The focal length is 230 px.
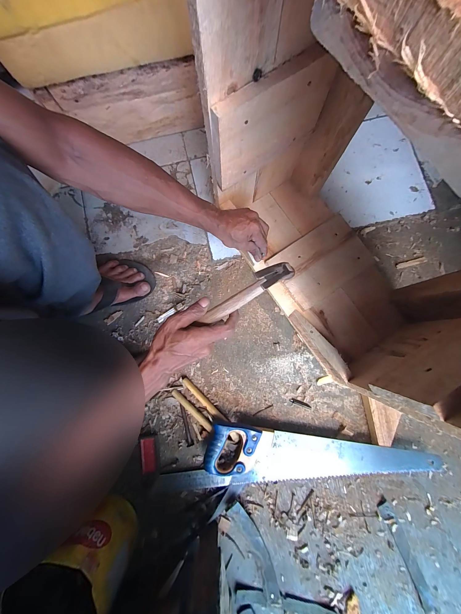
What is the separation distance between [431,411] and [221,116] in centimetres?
42.0

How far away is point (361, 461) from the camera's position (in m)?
0.475

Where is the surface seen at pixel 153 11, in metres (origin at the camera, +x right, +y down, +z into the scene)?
(-0.132, -0.510, 0.393)

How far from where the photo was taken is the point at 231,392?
0.533 meters

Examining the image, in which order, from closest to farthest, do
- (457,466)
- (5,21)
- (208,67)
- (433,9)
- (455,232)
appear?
(433,9) → (208,67) → (5,21) → (457,466) → (455,232)

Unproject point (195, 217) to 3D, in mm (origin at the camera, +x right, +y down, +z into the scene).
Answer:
(-63, -160, 408)

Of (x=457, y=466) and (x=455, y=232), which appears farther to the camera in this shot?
(x=455, y=232)

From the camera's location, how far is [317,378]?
1.750 ft

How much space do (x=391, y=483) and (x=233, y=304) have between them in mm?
540

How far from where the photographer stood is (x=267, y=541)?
18.72 inches

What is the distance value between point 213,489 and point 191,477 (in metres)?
0.053

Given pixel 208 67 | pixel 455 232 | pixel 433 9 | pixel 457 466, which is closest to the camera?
pixel 433 9

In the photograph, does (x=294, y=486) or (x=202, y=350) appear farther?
(x=294, y=486)

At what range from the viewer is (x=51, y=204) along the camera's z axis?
249 millimetres

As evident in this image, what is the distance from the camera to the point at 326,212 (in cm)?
56.1

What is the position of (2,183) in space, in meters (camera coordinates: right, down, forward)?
(-0.192, -0.104, 0.192)

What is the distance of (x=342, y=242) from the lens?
53.6 centimetres

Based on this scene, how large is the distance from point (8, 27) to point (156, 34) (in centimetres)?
23.3

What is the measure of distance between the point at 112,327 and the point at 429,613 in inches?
34.82

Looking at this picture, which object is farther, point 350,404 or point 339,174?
point 339,174

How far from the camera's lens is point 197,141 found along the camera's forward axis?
62.1 centimetres

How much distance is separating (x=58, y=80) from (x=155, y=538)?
96.4cm

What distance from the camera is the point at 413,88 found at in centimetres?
10.5
